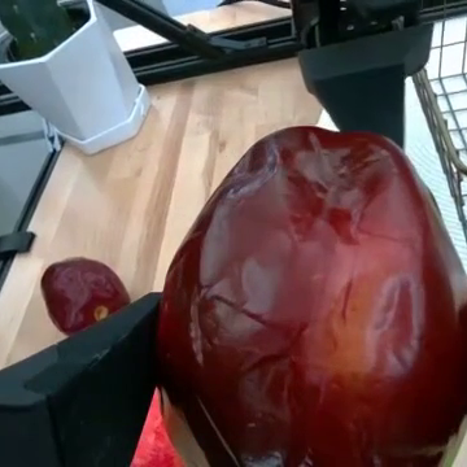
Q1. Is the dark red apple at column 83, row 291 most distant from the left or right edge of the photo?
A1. Right

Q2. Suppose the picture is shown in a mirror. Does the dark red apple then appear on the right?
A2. Yes

